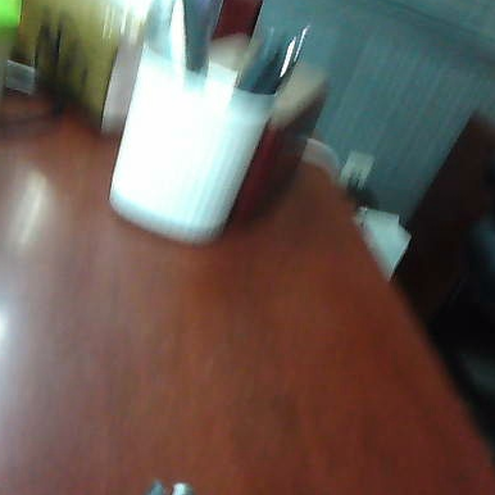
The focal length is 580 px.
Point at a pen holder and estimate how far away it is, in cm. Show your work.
Position in the image: (194, 130)
Opposite edges: (124, 133), (246, 165)
Apparent size = sqrt((246 - 124)**2 + (165 - 133)**2) = 126 px
Actual size ~ 8.4 cm
Distance from the camera = focal length * actual size / apparent size = 580 * 8.4 / 126 = 38.7 cm
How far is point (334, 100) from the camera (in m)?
1.630
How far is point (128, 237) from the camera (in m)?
0.378
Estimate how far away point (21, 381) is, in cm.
25.8
